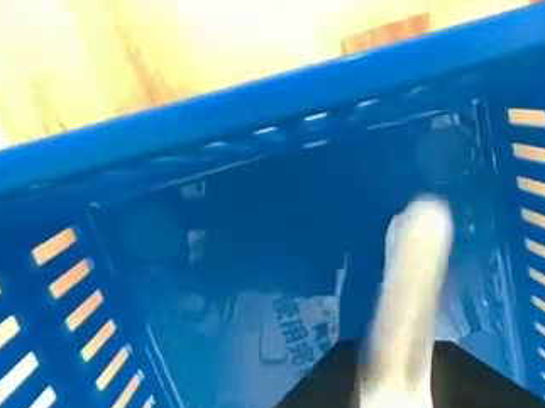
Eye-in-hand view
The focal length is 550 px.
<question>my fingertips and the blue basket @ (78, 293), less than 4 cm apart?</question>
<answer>No.</answer>
